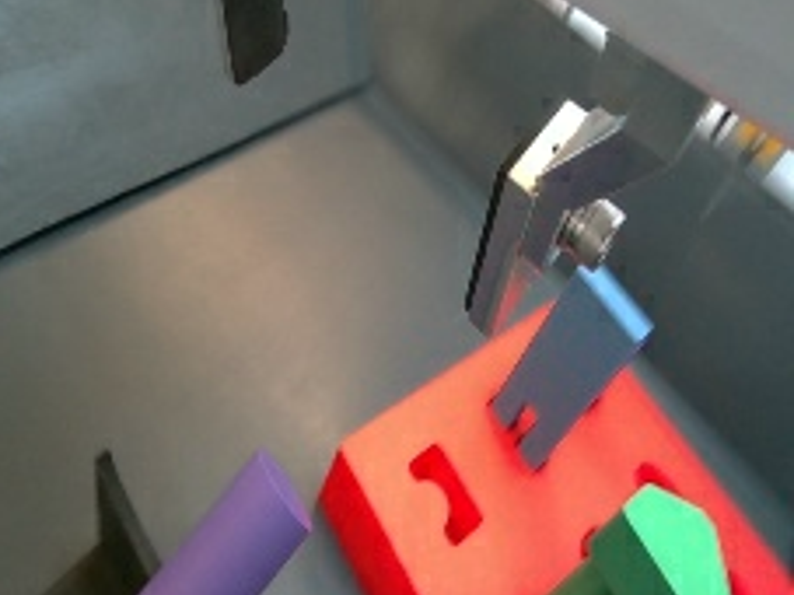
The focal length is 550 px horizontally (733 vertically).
In OpenGL-style texture coordinates with v = 0 at the bottom of the image, which has the greater v, the blue block at (592, 330) or the green peg at (655, 579)?

The blue block

To centre the green peg at (655, 579) in the photo, should the camera be panned left or right?

Right

Which way should the blue block at (592, 330) slide to reach the nearer side edge of the photo, right or left?

Right

